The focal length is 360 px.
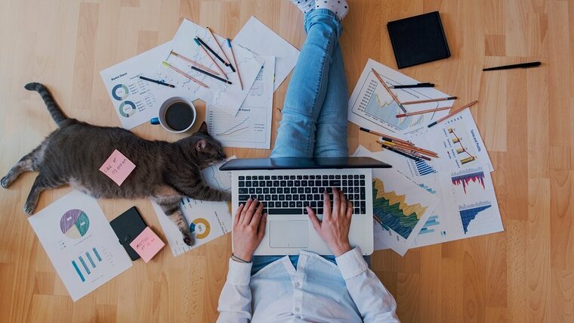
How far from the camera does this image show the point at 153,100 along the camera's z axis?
1306mm

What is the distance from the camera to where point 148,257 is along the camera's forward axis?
1.25 meters

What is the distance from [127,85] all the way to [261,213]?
0.71 metres

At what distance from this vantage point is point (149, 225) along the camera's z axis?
1.28 m

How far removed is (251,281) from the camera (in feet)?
3.44

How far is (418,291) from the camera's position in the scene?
1238mm

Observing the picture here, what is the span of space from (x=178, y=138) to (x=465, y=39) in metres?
1.08

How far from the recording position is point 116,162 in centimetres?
124

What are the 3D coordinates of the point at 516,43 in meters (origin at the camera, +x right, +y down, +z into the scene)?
(0.81, -0.42, 1.29)

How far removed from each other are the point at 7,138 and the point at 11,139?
17 millimetres

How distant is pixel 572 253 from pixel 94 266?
1.64 metres

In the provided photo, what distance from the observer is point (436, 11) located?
130 cm

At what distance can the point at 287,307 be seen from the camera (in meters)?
0.94

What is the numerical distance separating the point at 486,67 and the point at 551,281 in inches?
29.9

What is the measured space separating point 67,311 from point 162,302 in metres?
0.33

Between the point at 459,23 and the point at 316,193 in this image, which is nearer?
the point at 316,193

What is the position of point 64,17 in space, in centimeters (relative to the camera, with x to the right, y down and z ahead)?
(-82, -53, 134)

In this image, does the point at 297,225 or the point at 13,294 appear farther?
the point at 13,294

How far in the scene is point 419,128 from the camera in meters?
1.28

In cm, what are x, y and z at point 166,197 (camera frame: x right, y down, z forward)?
(-41, 12, 125)
